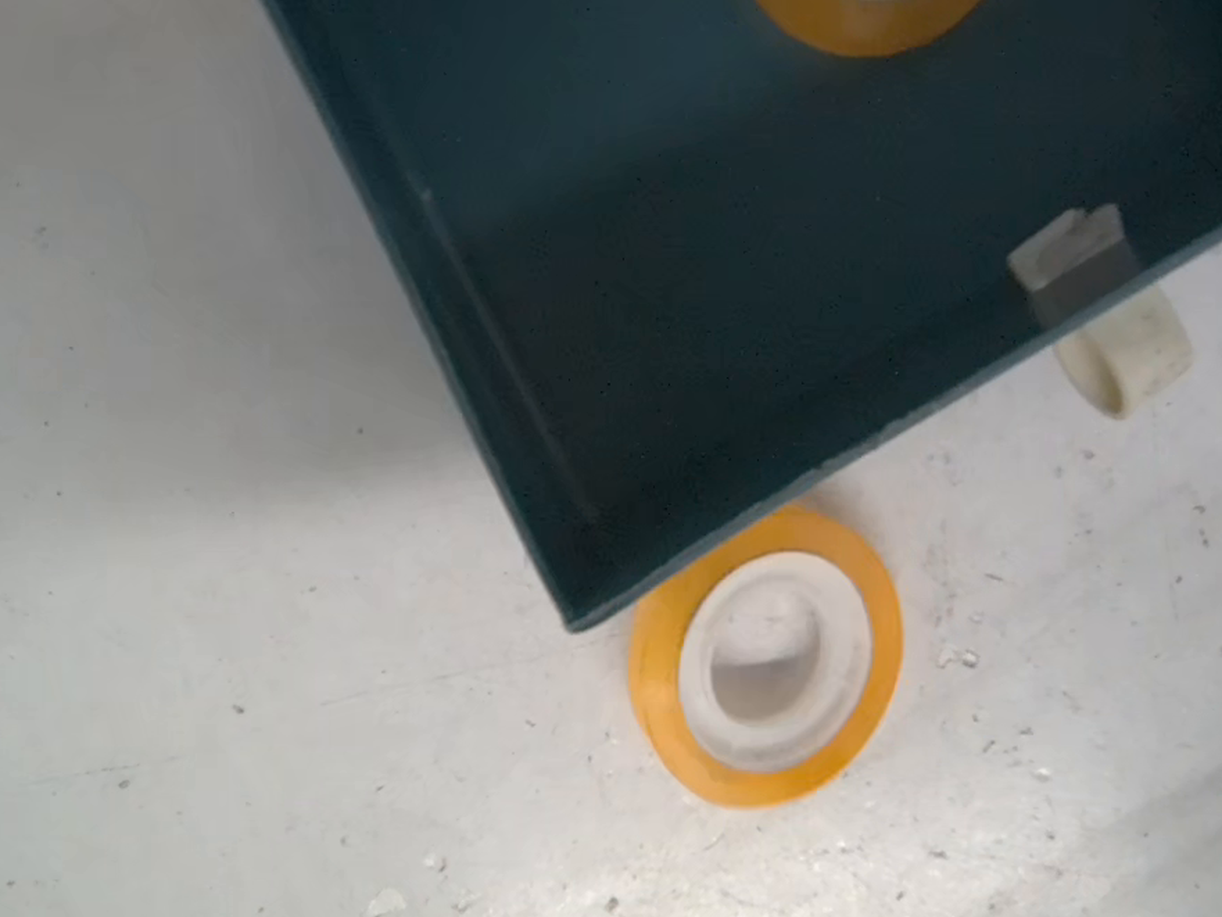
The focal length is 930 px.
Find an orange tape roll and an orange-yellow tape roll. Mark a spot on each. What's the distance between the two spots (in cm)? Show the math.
Orange tape roll: pixel (759, 730), depth ≈ 18.7 cm
Orange-yellow tape roll: pixel (860, 24), depth ≈ 16.7 cm
Offset in the image plane ≈ 12.3 cm
Depth offset = 18.7 - 16.7 = 2.0 cm
Total distance = sqrt(offset in the image plane^2 + depth offset^2) = sqrt(12.3^2 + 2.0^2) = 12.5 cm
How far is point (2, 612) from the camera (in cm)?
18.2
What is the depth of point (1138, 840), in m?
0.192
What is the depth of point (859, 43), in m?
0.168
